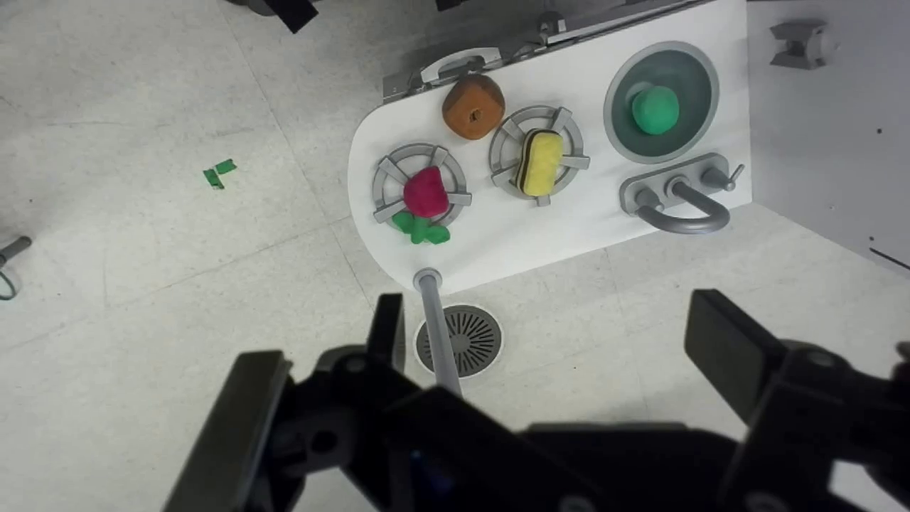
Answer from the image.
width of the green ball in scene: 6 centimeters
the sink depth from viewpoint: 72 centimeters
